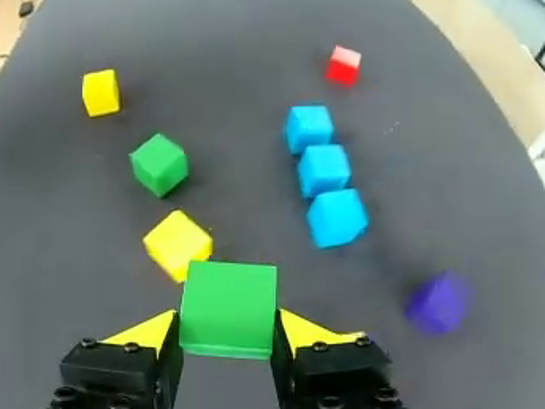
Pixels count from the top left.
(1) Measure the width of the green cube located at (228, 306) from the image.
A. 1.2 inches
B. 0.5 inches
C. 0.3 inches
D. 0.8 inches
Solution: A
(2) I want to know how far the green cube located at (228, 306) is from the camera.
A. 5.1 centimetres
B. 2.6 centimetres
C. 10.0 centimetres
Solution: C
